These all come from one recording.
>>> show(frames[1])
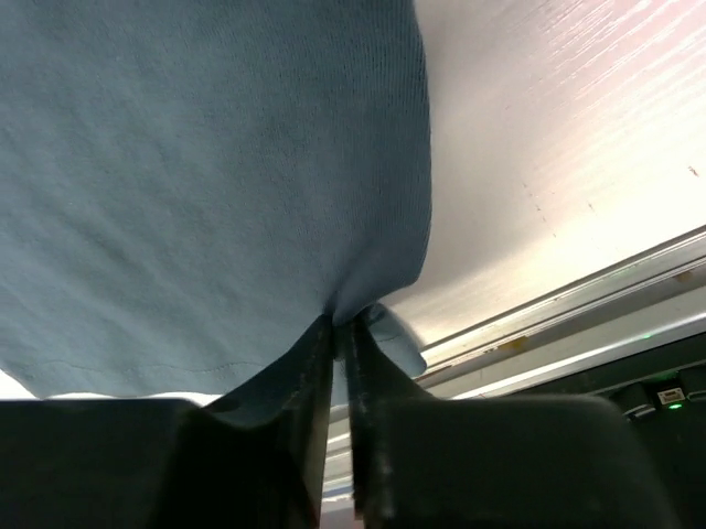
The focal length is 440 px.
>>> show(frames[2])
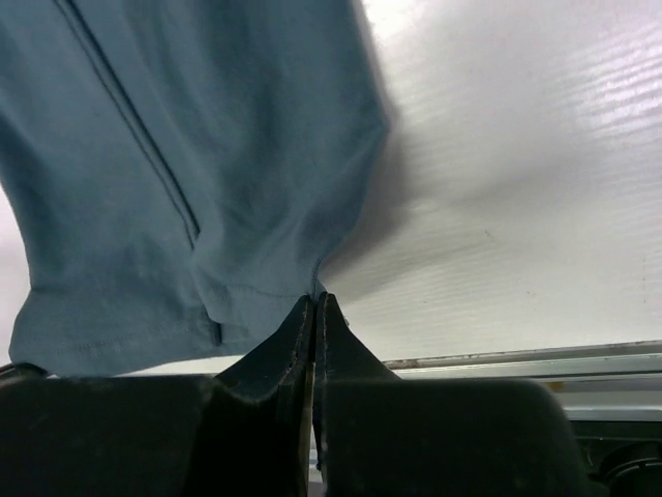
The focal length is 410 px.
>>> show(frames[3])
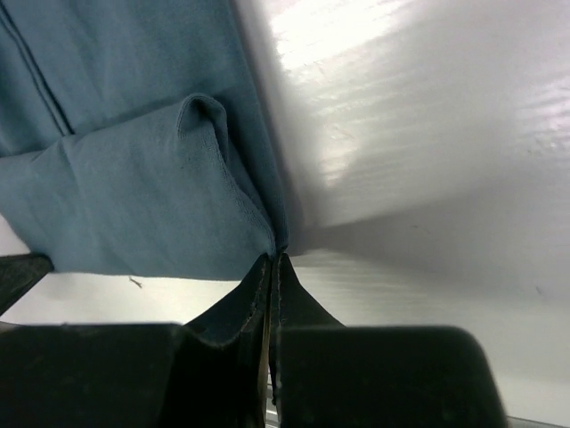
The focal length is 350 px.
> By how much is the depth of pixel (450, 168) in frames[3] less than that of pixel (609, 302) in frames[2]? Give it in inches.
2.0 inches
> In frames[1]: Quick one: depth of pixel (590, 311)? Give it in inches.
6.2 inches
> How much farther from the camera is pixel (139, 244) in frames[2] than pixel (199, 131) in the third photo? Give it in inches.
4.6 inches
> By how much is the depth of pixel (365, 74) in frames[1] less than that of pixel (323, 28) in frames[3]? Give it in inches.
1.0 inches
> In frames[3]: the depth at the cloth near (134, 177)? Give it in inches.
6.5 inches
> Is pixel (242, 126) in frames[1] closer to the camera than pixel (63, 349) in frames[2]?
Yes
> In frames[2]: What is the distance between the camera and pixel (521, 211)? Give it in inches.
6.2 inches
